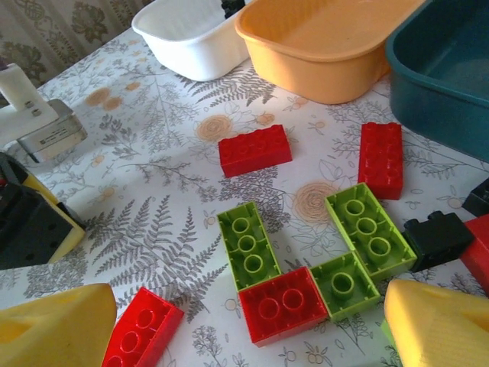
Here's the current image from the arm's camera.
The horizontal direction the teal container @ column 437, row 51 must move in the image to reach the red lego @ column 283, row 306 is left.
Toward the red lego @ column 283, row 306, the orange container @ column 328, row 59 must move in the image in this vertical direction: down.
In image terms, the vertical direction the lime green brick @ column 370, row 235 must move to reach the orange container @ column 328, row 59 is up.
As seen in the photo, from the gripper the orange container @ column 328, row 59 is off to the right.
If the robot picked up the red lego @ column 283, row 306, it would carry it to the lime green brick @ column 370, row 235 by moving it to the right in the frame.
best vertical move in the frame to get away from the teal container @ column 437, row 51: down
